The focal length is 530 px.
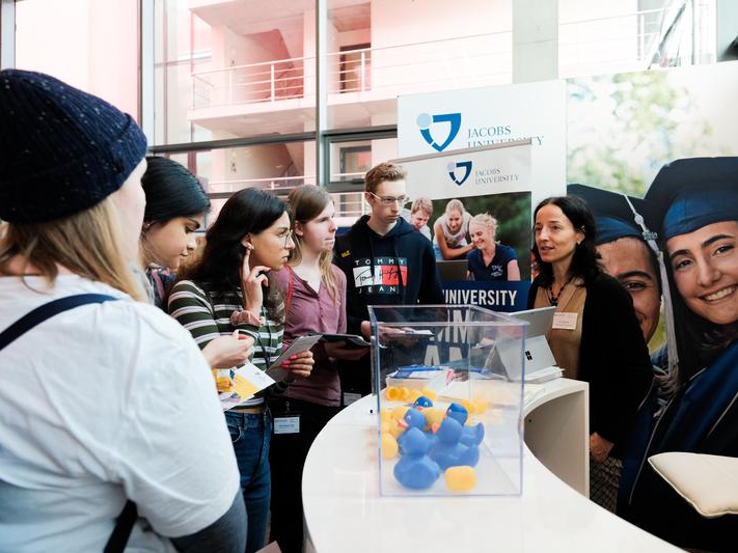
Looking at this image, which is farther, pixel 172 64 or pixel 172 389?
pixel 172 64

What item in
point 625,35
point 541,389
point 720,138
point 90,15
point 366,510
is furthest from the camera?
point 90,15

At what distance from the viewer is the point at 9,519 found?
0.61m

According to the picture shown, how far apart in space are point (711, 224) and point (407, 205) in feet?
5.80

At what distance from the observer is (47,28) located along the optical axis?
17.8ft

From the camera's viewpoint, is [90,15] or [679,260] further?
[90,15]

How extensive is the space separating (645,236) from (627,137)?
0.59m

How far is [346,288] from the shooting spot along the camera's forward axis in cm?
270

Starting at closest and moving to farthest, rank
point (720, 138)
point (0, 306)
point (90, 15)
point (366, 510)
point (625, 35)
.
point (0, 306) → point (366, 510) → point (720, 138) → point (625, 35) → point (90, 15)

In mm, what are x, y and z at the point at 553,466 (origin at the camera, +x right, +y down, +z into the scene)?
(831, 856, 2421)

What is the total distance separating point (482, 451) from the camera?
1.22 metres

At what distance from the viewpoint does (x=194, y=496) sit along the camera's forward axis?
65 centimetres

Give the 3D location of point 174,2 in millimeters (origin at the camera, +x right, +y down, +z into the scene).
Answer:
(-1993, -2811, 5390)

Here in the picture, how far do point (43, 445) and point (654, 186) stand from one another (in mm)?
3285

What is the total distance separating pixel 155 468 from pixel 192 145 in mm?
4995

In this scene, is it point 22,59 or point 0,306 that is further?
point 22,59

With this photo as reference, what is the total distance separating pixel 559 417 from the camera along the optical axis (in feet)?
7.95

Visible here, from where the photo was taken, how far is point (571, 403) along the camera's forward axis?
236cm

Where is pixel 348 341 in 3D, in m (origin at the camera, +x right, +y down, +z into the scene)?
(-0.08, 0.25, 2.03)

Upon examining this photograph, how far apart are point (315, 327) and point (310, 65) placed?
11.6ft

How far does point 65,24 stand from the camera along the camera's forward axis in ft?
17.7

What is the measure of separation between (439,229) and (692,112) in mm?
1543

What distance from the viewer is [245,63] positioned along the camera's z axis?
18.3ft
